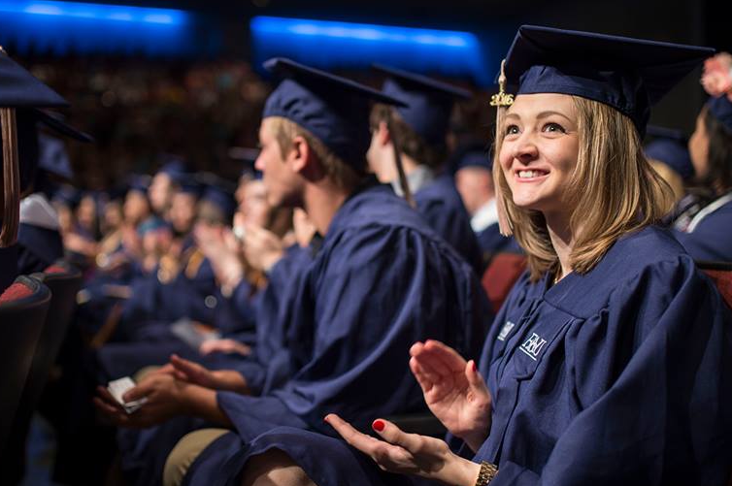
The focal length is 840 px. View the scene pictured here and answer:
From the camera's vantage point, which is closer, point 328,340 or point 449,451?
point 449,451

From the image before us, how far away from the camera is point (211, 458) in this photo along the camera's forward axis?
2.46m

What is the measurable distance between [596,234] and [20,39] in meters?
9.77

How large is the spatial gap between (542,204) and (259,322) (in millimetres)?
1976

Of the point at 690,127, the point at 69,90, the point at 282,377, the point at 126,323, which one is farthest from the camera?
the point at 69,90

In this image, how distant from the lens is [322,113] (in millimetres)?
2829

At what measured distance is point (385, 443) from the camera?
1.71 m

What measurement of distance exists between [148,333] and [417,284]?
3.07 metres

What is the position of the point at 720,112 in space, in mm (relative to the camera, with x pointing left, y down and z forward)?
(-1250, -462, 3006)

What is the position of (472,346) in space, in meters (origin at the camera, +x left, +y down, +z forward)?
(-0.32, 0.31, 2.55)

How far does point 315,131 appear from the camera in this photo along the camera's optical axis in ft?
9.27

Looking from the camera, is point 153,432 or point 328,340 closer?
point 328,340

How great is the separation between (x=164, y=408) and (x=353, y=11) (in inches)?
354

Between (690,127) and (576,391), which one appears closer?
(576,391)

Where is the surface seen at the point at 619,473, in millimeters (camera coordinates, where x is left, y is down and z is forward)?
(-446, 406, 1504)

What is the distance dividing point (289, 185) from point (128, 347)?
1585mm

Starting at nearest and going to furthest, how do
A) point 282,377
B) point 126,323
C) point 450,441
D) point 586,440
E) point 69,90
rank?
point 586,440 < point 450,441 < point 282,377 < point 126,323 < point 69,90

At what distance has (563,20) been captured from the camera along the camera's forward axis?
959cm

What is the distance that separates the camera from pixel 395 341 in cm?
235

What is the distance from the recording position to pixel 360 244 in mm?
2522

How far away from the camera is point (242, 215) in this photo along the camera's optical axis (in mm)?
5175

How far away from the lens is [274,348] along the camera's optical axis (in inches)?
127

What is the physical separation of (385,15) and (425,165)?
7.41 metres
